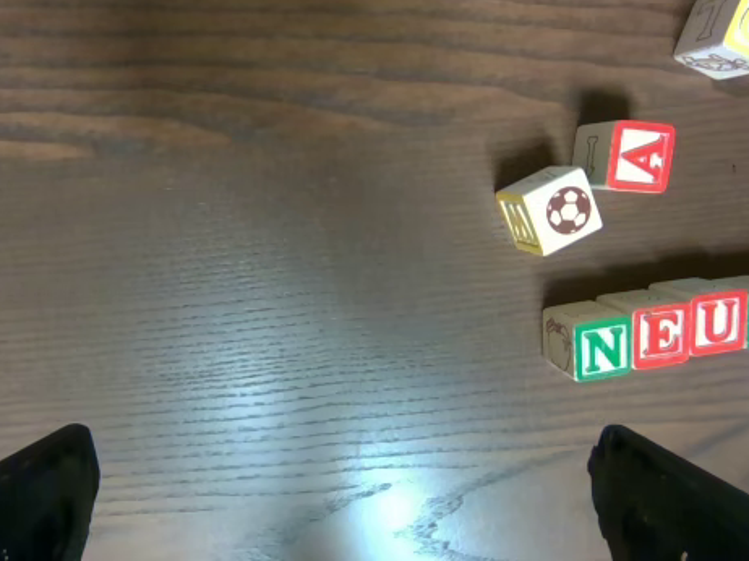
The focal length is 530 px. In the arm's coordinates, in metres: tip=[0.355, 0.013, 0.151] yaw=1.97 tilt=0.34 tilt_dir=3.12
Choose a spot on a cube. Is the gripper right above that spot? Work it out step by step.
Cube: at (741, 25)
Going straight down, the gripper lands at: (289, 292)
Gap right in the picture ~ 0.195 m
Gap up in the picture ~ 0.123 m
Picture right, in the arm's axes = (cos(yaw), sin(yaw)) = (cos(1.97), sin(1.97)) = (-0.389, 0.921)
Picture up, in the arm's axes = (-sin(yaw), cos(yaw)) = (-0.921, -0.389)
Move = gap right * picture right + gap up * picture up = 0.195 * (-0.389, 0.921) + 0.123 * (-0.921, -0.389) = (-0.189, 0.132) m
Goal = tip + move = (0.355, 0.013) + (-0.189, 0.132) = (0.166, 0.145) m
Length of the move = sqrt((-0.189)**2 + 0.132**2) = 0.231 m
Lined up (within 0.02 m)? 0.231 >= 0.02, so no
